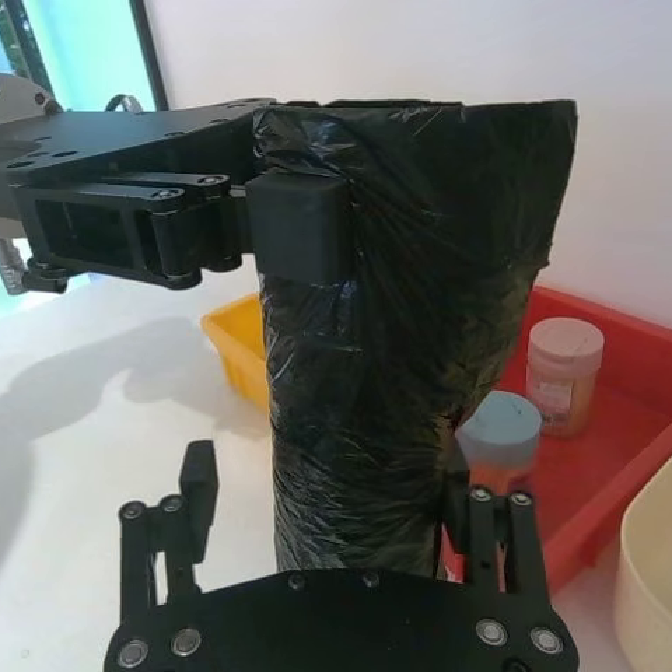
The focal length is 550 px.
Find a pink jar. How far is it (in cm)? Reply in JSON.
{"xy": [564, 343], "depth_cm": 38.9}
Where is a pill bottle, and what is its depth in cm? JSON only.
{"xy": [499, 440], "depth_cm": 32.0}
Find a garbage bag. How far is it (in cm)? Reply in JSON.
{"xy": [384, 356], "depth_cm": 11.1}
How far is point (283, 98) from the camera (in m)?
0.680
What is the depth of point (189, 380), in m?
0.559
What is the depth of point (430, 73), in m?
0.501
